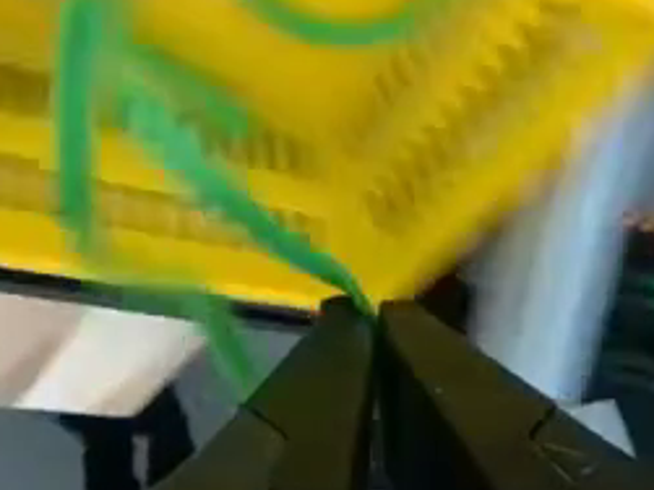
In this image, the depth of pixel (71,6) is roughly 190 millimeters.
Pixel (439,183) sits 214 millimeters from the camera.
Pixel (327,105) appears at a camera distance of 236 millimeters.
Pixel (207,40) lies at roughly 209 millimeters from the camera.
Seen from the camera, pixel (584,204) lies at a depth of 212 millimeters.
